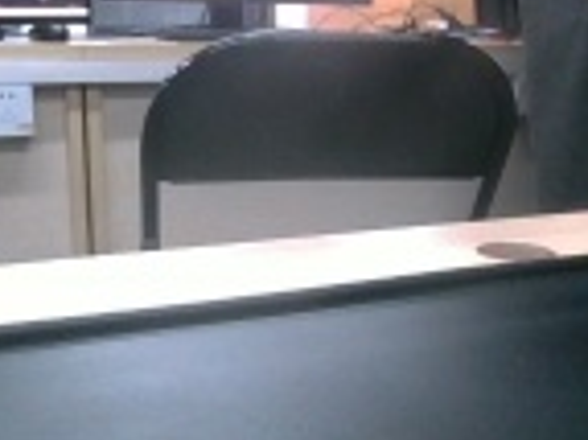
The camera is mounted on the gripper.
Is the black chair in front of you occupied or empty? The black chair is empty.
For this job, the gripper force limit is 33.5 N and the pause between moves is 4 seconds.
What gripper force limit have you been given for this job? The gripper force limit is 33.5 N.
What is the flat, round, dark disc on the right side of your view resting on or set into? The disc is on the pale tabletop.
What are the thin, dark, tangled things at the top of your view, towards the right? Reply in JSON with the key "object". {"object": "cables"}
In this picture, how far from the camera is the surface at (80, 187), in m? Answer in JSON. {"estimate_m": 1.60}
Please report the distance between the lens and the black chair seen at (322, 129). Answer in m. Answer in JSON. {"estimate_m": 1.10}
